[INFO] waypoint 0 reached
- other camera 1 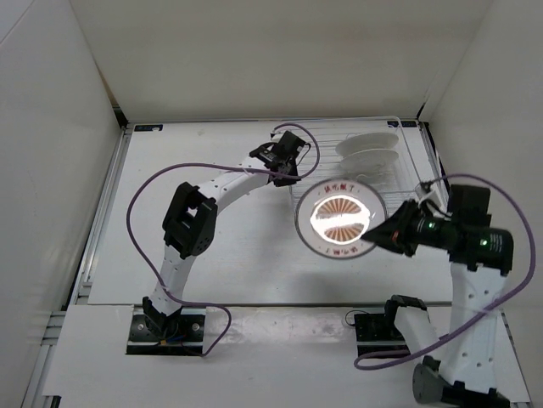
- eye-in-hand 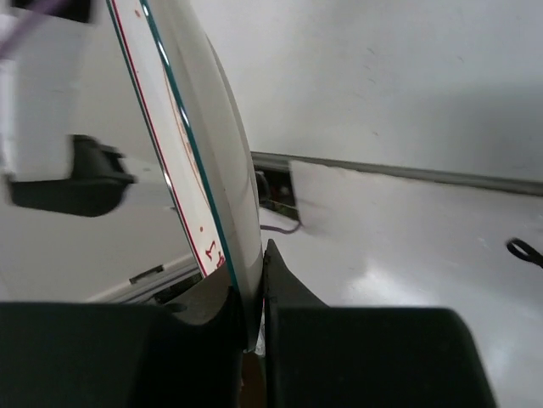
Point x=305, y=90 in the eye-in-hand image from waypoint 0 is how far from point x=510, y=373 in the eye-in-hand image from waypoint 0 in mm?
461
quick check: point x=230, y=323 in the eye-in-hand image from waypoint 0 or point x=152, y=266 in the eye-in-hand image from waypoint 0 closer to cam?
point x=230, y=323 in the eye-in-hand image from waypoint 0
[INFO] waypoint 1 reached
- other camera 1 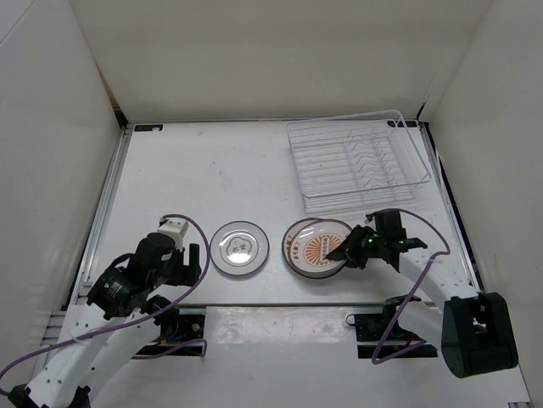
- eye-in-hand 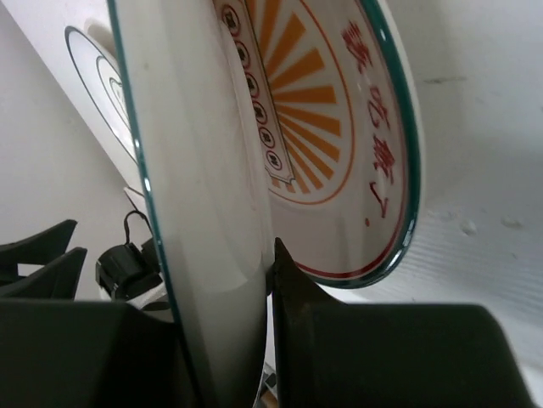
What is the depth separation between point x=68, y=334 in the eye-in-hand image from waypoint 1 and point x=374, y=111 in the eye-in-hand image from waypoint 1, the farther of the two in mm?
76
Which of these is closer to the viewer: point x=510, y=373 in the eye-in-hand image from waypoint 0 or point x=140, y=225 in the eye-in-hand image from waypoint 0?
point x=510, y=373 in the eye-in-hand image from waypoint 0
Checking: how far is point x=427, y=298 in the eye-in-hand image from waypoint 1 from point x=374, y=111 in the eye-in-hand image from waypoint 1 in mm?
104
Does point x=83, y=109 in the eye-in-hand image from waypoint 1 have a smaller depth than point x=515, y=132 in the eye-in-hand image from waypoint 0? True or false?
False
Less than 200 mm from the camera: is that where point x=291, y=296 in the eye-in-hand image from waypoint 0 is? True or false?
True
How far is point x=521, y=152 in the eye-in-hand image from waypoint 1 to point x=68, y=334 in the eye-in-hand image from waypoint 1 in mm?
111
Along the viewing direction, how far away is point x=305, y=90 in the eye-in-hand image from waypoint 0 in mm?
518
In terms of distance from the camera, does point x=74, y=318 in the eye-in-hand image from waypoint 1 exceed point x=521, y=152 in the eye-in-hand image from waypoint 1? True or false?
False
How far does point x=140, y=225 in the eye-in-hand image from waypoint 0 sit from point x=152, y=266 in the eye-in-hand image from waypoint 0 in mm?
126
